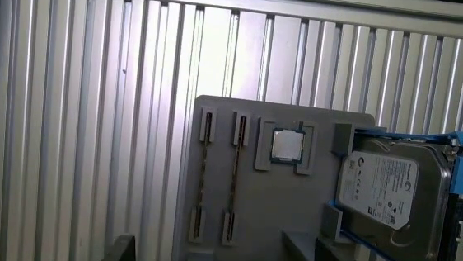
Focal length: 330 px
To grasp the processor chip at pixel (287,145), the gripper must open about 3.3 centimeters.
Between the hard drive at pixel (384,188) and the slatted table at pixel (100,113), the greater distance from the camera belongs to the slatted table.
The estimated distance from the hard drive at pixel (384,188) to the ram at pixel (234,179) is 14.5 centimeters.
